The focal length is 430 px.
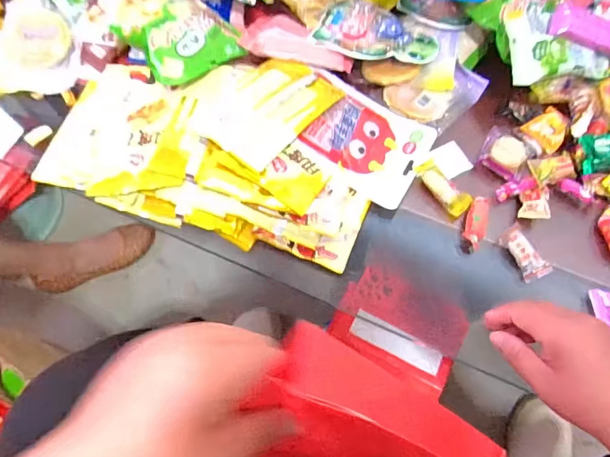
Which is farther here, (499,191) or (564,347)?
(499,191)

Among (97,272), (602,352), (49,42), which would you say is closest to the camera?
(602,352)

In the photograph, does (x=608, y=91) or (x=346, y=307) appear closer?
(x=608, y=91)

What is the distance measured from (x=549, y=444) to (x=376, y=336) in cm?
34.6

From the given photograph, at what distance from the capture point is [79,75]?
555 mm

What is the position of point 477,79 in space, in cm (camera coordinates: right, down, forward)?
(21.4, -18.4, 51.4)

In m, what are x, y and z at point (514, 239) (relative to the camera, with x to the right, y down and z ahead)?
(0.222, 0.012, 0.438)

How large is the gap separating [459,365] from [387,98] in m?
0.56

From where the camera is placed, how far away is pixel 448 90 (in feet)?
1.69

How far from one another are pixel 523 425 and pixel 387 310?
32.2 cm

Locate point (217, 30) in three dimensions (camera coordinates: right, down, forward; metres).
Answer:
(-0.102, -0.233, 0.511)

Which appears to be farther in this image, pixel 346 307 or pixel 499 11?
pixel 346 307

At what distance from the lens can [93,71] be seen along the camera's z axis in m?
0.55

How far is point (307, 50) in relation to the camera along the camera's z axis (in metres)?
0.51

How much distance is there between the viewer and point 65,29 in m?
0.56

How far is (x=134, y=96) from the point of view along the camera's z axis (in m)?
0.49

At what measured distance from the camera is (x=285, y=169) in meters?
0.45

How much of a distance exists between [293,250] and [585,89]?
0.39 meters

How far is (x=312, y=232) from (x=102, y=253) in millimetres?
652

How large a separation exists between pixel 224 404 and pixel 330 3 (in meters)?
0.50

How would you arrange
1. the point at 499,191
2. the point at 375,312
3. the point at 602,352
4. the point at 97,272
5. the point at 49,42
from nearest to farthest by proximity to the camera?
the point at 602,352
the point at 499,191
the point at 49,42
the point at 375,312
the point at 97,272

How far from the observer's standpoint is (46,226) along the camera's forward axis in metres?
0.98

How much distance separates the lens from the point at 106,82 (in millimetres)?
525
